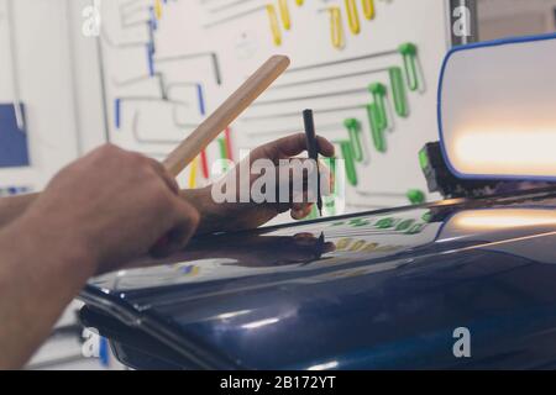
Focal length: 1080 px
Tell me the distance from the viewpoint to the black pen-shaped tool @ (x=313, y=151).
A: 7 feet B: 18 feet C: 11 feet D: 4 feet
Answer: D
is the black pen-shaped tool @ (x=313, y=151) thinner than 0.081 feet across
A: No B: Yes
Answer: B
